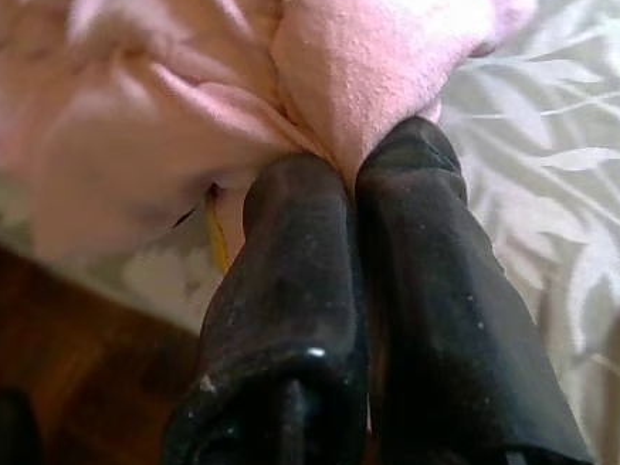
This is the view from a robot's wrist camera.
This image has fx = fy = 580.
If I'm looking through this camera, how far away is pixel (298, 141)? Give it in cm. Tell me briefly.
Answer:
The depth is 8 cm.
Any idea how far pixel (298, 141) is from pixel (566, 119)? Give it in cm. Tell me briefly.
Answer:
roughly 21 cm
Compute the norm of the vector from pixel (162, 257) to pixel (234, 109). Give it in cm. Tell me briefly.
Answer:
19 cm
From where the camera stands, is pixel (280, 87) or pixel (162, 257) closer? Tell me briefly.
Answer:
Pixel (280, 87) is in front.
